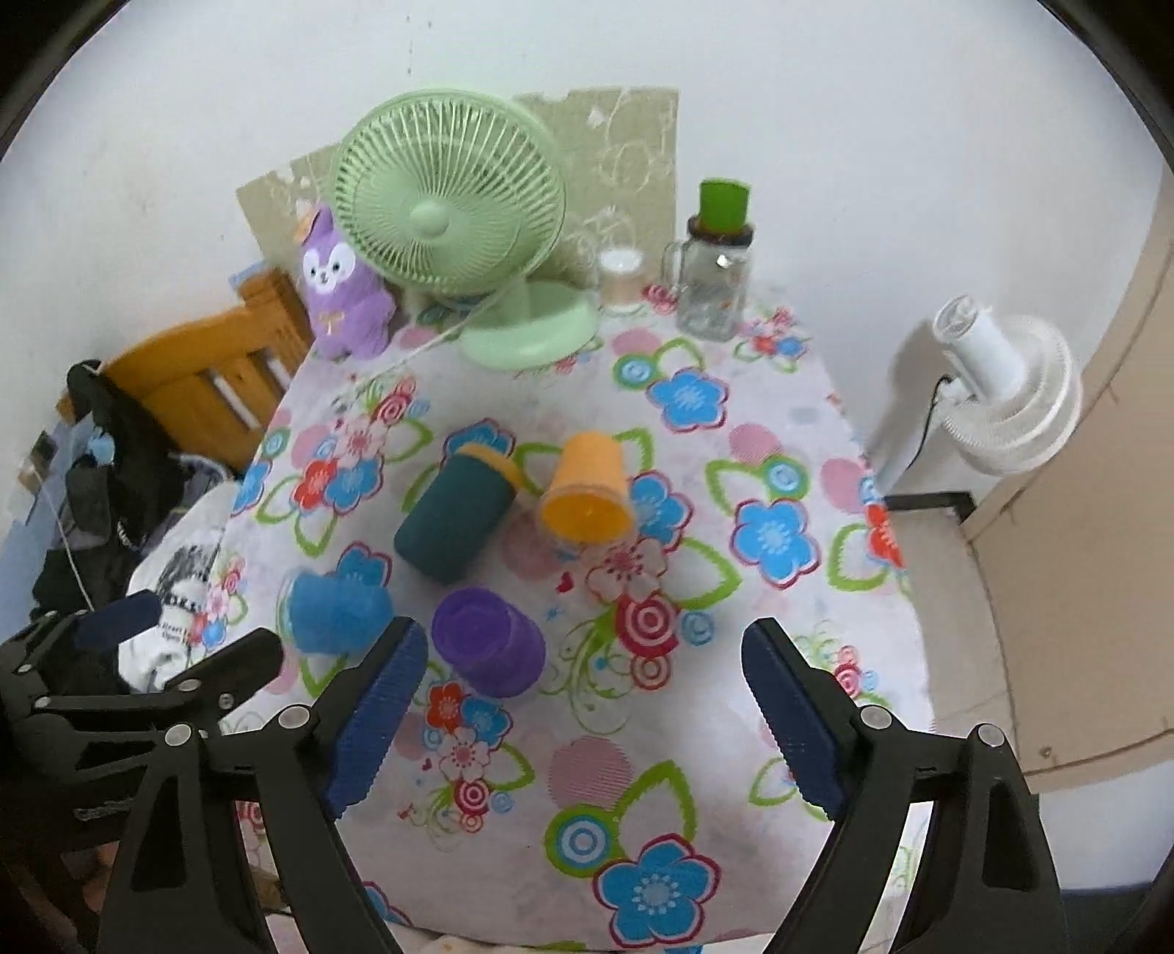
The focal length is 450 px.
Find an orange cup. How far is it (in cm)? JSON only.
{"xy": [585, 505], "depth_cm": 34.1}
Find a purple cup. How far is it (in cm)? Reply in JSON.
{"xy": [491, 643], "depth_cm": 25.4}
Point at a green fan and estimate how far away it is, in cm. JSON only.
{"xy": [450, 190], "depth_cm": 28.0}
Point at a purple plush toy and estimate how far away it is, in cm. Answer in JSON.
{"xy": [348, 303], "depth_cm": 48.1}
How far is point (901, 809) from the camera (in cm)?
4.6
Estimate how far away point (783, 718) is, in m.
0.087
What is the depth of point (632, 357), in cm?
49.4
